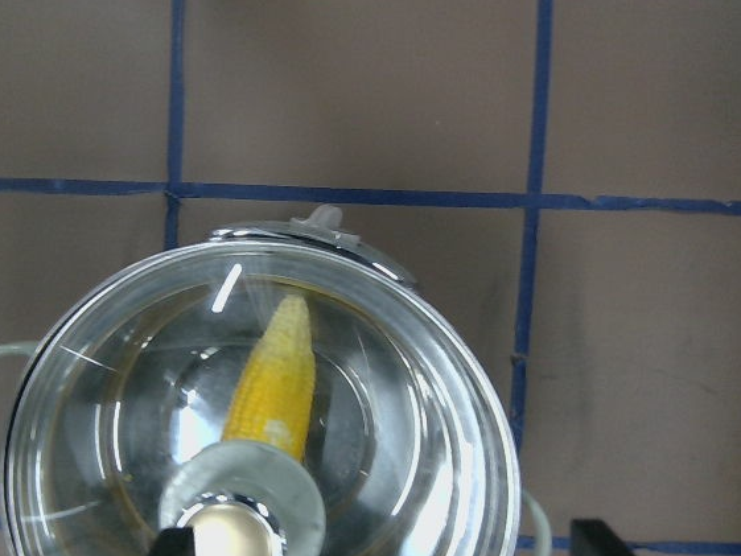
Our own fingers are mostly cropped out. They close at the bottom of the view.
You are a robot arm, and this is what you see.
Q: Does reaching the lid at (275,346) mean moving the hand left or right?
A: left
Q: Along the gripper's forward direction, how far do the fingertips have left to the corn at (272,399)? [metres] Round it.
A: 0.17 m
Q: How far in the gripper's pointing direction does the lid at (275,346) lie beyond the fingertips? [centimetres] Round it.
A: 18 cm
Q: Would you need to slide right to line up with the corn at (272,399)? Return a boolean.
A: false
